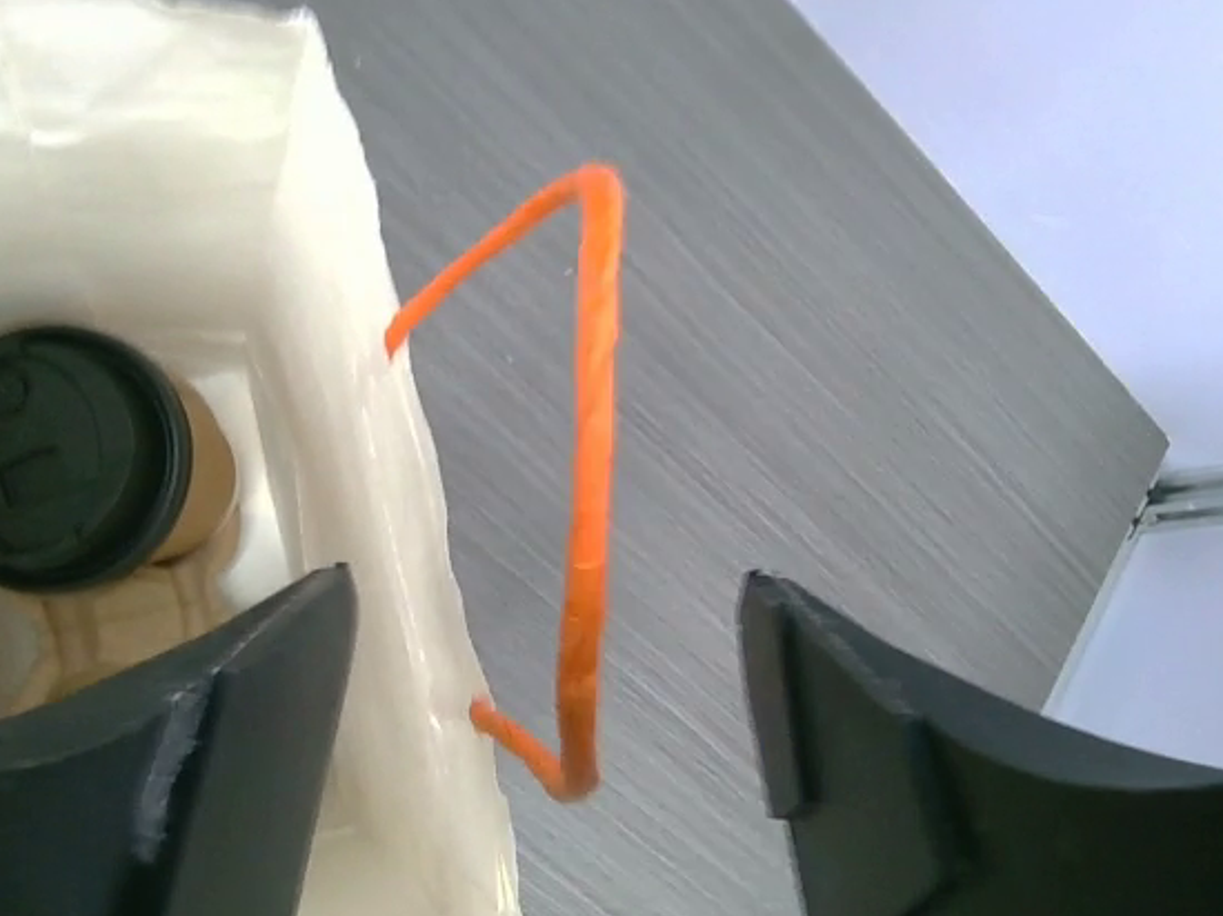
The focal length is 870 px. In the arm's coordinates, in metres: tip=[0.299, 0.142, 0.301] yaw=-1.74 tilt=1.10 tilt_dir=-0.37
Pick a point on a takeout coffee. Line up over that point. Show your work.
Takeout coffee: at (52, 456)
Spot straight below the gripper: (333, 629)
Error right in the picture ≈ -0.105 m
Error up in the picture ≈ 0.049 m
Picture right, in the arm's axes = (cos(yaw), sin(yaw)) = (cos(-1.74), sin(-1.74)) = (-0.168, -0.986)
Picture up, in the arm's axes = (-sin(yaw), cos(yaw)) = (0.986, -0.168)
Move = error right · picture right + error up · picture up = -0.105 · (-0.168, -0.986) + 0.049 · (0.986, -0.168) = (0.066, 0.095) m
New position = tip + move = (0.299, 0.142) + (0.066, 0.095) = (0.365, 0.237) m
Distance to move = √(0.066² + 0.095²) = 0.116 m
Lined up to begin with (within 0.02 m)? 0.116 ≥ 0.02, so no
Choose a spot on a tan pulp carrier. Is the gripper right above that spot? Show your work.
Tan pulp carrier: at (114, 628)
Spot straight below the gripper: (333, 629)
Error right in the picture ≈ -0.093 m
Error up in the picture ≈ -0.001 m
Picture right, in the arm's axes = (cos(yaw), sin(yaw)) = (cos(-1.74), sin(-1.74)) = (-0.168, -0.986)
Picture up, in the arm's axes = (-sin(yaw), cos(yaw)) = (0.986, -0.168)
Move = error right · picture right + error up · picture up = -0.093 · (-0.168, -0.986) + (-0.001) · (0.986, -0.168) = (0.015, 0.092) m
New position = tip + move = (0.299, 0.142) + (0.015, 0.092) = (0.314, 0.234) m
Distance to move = √(0.015² + 0.092²) = 0.093 m
Lined up (within 0.02 m)? 0.093 ≥ 0.02, so no
